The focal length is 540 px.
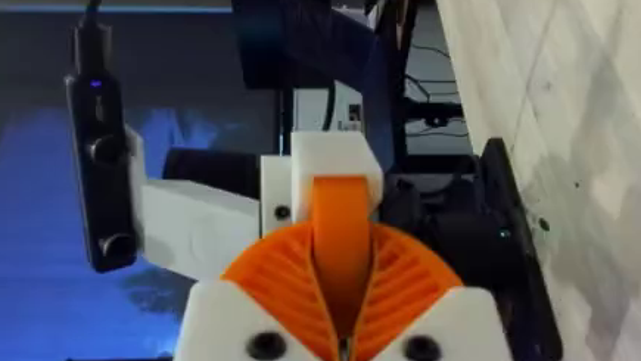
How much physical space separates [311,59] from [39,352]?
189.8 centimetres

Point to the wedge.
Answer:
(341, 224)

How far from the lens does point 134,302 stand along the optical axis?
2.38 metres

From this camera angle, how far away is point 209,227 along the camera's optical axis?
30.7 centimetres

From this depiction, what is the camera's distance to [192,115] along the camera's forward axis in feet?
9.07

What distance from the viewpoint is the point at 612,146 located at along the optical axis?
30.3cm

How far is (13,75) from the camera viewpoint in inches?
112.41

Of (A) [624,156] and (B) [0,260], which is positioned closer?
(A) [624,156]

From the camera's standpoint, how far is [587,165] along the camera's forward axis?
1.085ft

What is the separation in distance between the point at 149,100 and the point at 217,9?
806 millimetres

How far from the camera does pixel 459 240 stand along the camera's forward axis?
411 millimetres

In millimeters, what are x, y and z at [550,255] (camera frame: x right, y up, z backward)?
(164, -54, -380)

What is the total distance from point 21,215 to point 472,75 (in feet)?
8.23

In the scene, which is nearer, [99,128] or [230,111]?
[99,128]

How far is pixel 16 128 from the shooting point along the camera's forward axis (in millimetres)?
2718

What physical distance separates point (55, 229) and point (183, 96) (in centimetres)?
89.5

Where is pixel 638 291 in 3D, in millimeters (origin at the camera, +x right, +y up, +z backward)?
(167, -58, -276)

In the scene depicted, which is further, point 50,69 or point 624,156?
point 50,69
